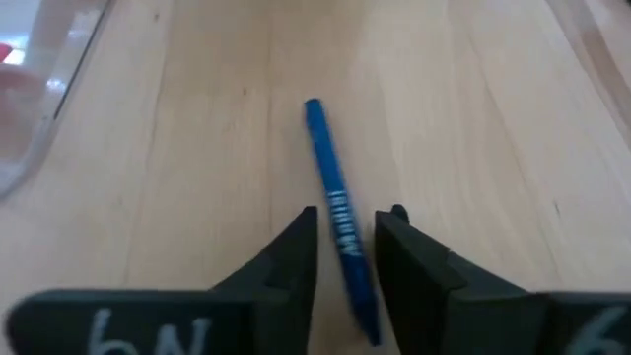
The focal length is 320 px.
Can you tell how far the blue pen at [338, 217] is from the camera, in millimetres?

It's 84 mm away.

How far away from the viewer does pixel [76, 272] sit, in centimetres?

About 8.3 cm from the camera.

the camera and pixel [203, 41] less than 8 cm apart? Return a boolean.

False

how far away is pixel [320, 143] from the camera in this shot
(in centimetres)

That's 9.4 cm.

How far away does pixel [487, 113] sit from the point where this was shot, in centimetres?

Pixel [487, 113] sits about 10.7 cm away.

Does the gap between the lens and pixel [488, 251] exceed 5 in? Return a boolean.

False

